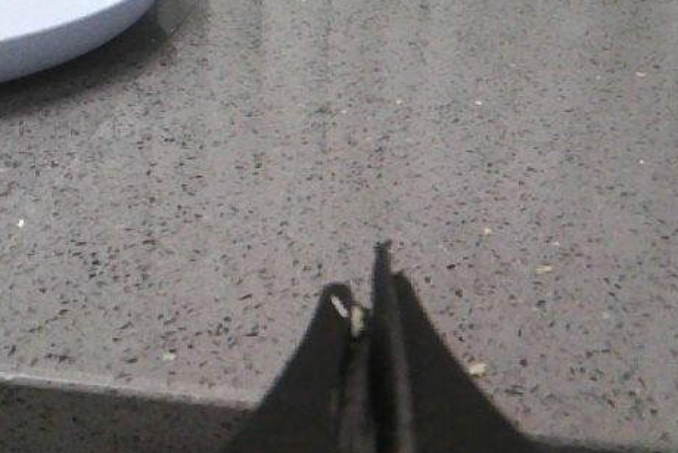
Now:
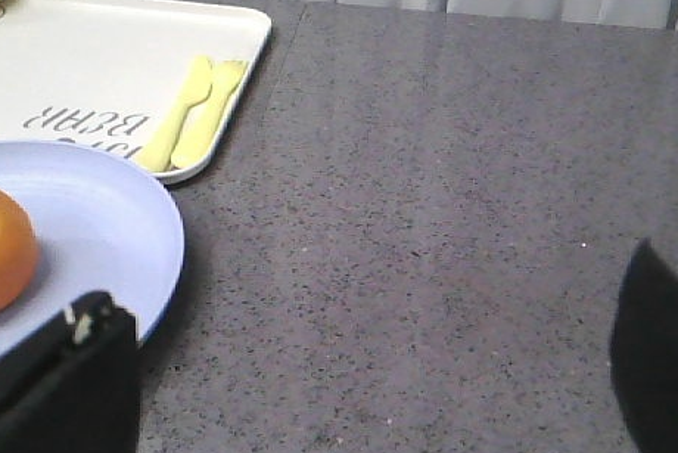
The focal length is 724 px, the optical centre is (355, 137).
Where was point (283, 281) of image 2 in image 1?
[280, 17]
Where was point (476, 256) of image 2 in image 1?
[489, 9]
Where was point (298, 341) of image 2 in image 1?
[296, 53]
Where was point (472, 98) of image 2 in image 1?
out of view
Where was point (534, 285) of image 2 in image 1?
[553, 28]
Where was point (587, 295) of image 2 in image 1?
[611, 35]
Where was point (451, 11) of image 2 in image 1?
out of view
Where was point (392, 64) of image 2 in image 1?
out of view
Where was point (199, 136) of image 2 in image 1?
out of view
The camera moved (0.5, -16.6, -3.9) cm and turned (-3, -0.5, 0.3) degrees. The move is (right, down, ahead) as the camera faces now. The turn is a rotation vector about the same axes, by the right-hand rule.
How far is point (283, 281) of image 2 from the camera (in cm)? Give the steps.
In image 1: (280, 17)
Lens distortion: small
With the camera's turn undone = (280, 17) rotated by (3, 0.5, -0.3) degrees = (285, -22)
Parallax in y = -22 - 281 = -303 px
Pixels from centre = -22 - 137 = -159 px
Depth = (focal length × move down - pixels from centre × move ahead) / parallax = (724 × (-16.6) - (-159) × (-3.9)) / (-303) = (-12018.4 - 620.1) / (-303) = -12638.5 / (-303) = 41.7 cm
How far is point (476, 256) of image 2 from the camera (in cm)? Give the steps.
In image 1: (489, 9)
Lens distortion: small
With the camera's turn undone = (489, 9) rotated by (3, 0.5, -0.3) degrees = (496, -31)
Parallax in y = -31 - 256 = -287 px
Pixels from centre = -31 - 137 = -168 px
Depth = (focal length × move down - pixels from centre × move ahead) / parallax = (724 × (-16.6) - (-168) × (-3.9)) / (-287) = (-12018.4 - 655.2) / (-287) = -12673.6 / (-287) = 44.2 cm
